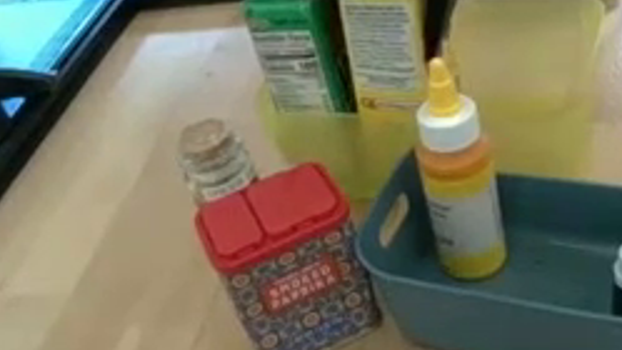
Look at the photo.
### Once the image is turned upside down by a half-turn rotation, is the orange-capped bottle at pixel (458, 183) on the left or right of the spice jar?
left

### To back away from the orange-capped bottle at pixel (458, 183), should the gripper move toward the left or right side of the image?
left

